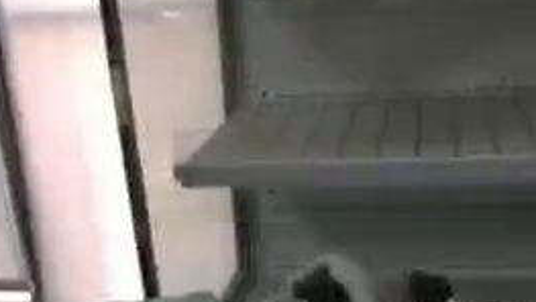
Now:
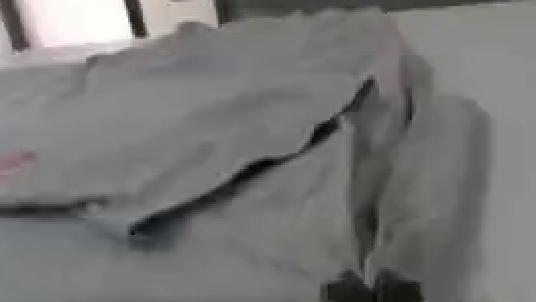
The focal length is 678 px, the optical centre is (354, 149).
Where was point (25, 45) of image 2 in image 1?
[23, 190]
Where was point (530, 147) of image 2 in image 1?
out of view
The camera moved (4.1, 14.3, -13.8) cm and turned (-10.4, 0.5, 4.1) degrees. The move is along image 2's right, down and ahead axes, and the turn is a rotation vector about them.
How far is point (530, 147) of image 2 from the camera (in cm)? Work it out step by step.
Same point in image 1: out of view, so can't triangulate
Estimated depth ~ 34.6 cm
